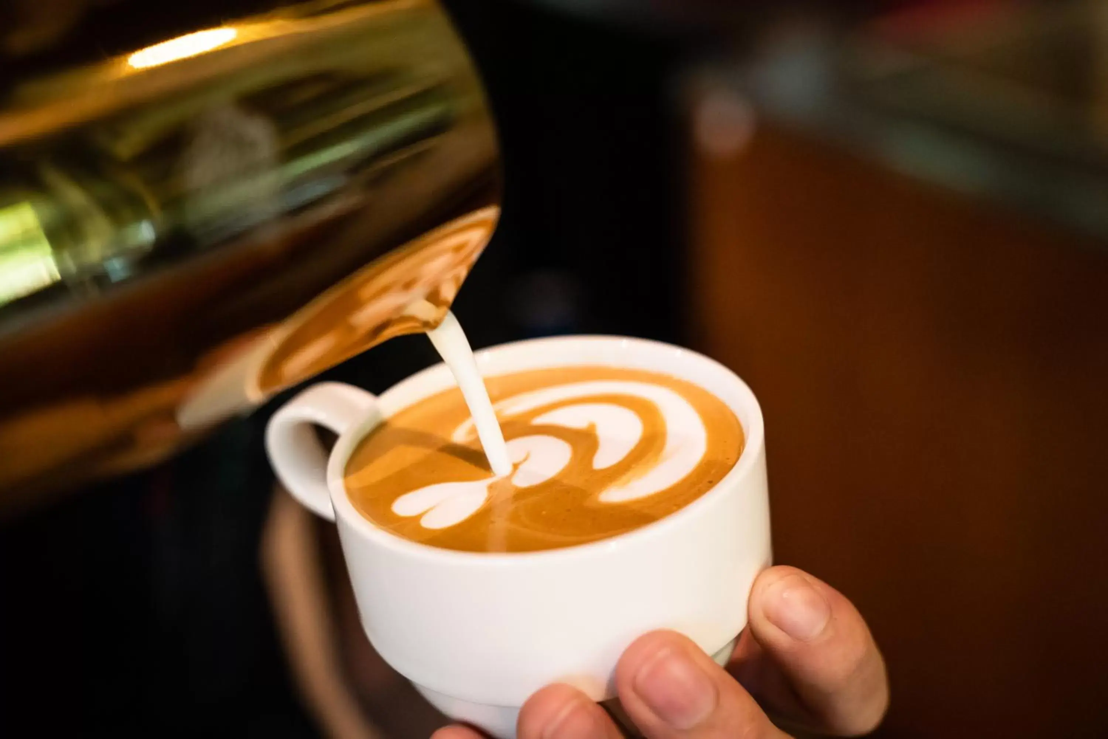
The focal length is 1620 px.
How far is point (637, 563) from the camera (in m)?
0.303
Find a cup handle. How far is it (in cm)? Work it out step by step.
Location: (305, 443)
Opposite edges: (291, 493), (335, 382)
Span in the image = sqrt((335 - 291)**2 + (493 - 382)**2) = 119 px
Actual span ~ 2.7 cm
Depth = focal length * actual span / span in the image = 1620 * 2.7 / 119 = 36.8 cm
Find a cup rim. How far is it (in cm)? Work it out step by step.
Location: (566, 551)
Opposite edges: (330, 498), (762, 425)
Span in the image = sqrt((762 - 330)**2 + (498 - 425)**2) = 438 px
Actual span ~ 8.7 cm
Depth = focal length * actual span / span in the image = 1620 * 8.7 / 438 = 32.2 cm
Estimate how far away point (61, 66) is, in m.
0.276
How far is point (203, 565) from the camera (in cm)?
48.2
